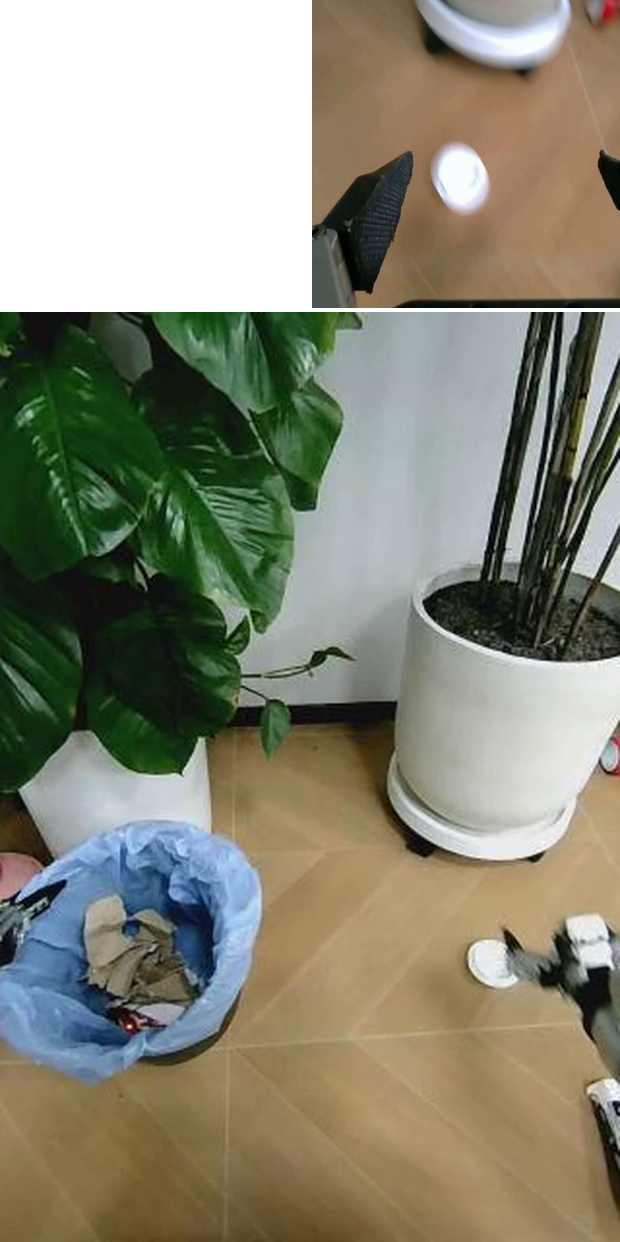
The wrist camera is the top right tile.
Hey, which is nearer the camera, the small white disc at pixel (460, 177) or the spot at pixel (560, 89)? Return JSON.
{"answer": "small white disc at pixel (460, 177)"}
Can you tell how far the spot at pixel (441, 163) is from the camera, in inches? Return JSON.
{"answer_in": 15.3}
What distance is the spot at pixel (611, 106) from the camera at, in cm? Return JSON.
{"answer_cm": 52.1}
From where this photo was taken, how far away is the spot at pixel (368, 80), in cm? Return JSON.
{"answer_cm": 45.8}
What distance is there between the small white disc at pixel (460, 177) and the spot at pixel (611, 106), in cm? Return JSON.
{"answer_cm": 42.7}
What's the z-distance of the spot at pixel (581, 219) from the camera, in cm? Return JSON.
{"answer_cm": 38.5}
